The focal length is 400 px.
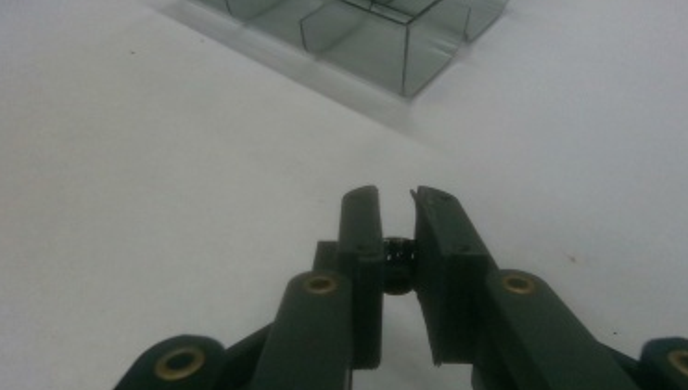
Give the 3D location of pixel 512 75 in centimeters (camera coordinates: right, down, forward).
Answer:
(9.0, -6.3, 20.9)

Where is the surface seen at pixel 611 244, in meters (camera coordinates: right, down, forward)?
(0.103, 0.019, 0.149)

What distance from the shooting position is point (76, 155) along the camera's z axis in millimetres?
188

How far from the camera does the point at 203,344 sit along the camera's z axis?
6.1 cm

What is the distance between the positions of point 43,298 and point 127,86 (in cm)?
11.7

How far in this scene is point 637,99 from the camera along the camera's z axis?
0.639ft

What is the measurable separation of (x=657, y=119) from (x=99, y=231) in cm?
25.4

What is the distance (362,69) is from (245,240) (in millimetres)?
100

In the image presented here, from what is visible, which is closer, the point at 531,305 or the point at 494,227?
the point at 531,305

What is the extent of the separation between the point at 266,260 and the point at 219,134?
0.073 meters

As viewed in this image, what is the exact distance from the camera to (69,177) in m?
0.180

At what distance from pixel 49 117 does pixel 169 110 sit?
60 mm

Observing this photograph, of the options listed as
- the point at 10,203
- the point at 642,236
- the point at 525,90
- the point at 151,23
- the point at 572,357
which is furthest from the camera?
the point at 151,23

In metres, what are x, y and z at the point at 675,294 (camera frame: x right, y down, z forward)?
(0.118, 0.035, 0.137)

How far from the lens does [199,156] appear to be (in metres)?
0.184

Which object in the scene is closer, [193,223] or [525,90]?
[193,223]

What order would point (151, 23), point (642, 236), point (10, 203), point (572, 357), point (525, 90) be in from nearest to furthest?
1. point (572, 357)
2. point (642, 236)
3. point (10, 203)
4. point (525, 90)
5. point (151, 23)

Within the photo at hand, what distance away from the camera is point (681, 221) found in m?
0.153

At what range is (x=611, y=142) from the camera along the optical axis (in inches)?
7.06

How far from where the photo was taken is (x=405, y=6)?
0.236 meters

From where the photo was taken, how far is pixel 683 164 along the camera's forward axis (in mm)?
170

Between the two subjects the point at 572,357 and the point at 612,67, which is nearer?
the point at 572,357

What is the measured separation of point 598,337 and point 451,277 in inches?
3.59
